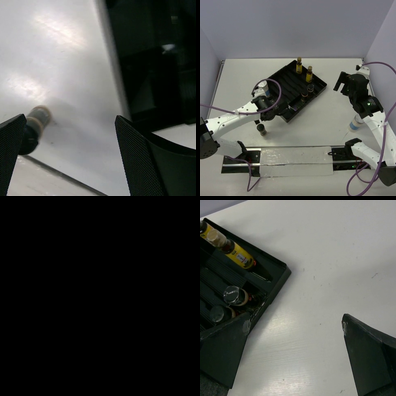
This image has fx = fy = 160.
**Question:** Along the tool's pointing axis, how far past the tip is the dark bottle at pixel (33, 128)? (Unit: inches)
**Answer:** 0.4

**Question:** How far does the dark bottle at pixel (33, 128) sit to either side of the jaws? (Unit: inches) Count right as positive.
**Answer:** -1.7

